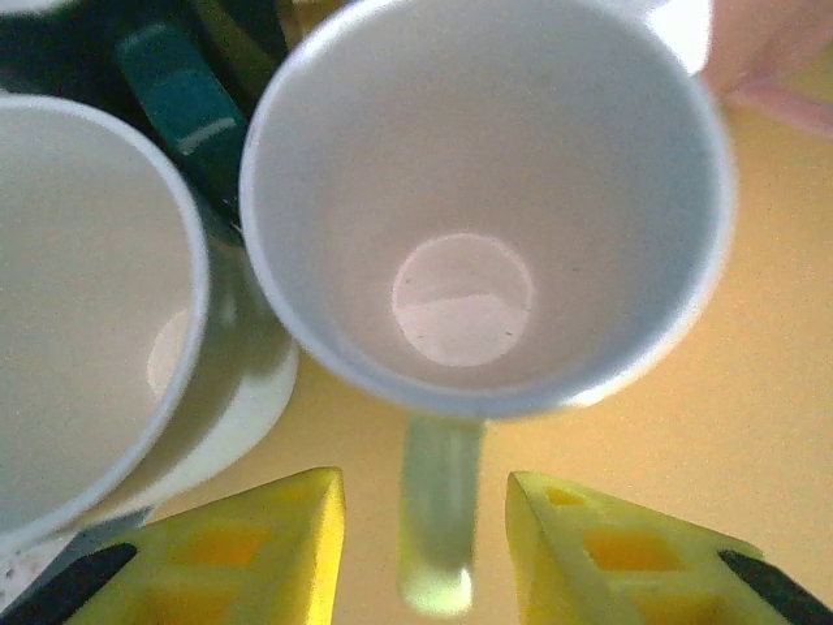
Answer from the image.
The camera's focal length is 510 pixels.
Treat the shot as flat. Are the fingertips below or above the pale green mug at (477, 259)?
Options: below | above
below
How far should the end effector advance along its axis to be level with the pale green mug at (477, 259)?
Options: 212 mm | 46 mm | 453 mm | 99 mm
99 mm
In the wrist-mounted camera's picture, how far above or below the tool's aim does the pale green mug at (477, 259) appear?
Up by 8 mm.
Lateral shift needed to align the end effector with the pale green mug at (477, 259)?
Right by 18 mm.
